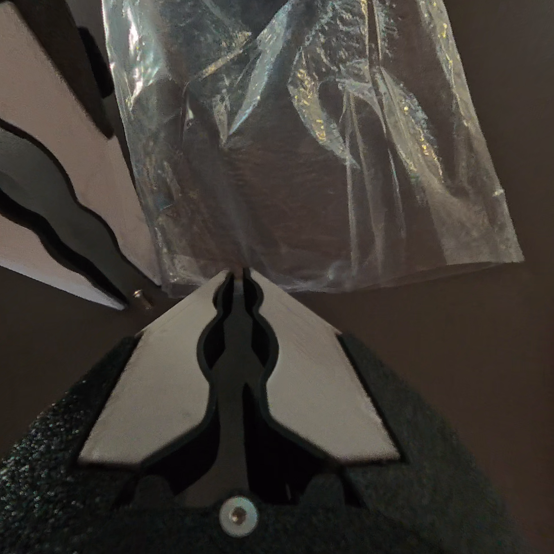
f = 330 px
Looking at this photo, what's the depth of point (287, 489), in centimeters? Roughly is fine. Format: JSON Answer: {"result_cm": 13}
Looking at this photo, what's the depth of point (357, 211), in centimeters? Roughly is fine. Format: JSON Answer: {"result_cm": 16}
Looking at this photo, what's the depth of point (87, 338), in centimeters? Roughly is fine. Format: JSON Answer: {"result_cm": 15}
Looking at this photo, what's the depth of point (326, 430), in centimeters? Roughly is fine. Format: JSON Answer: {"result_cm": 7}
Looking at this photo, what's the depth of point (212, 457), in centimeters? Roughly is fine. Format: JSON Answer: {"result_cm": 7}
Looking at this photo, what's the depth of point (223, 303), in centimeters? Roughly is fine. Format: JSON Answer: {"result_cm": 12}
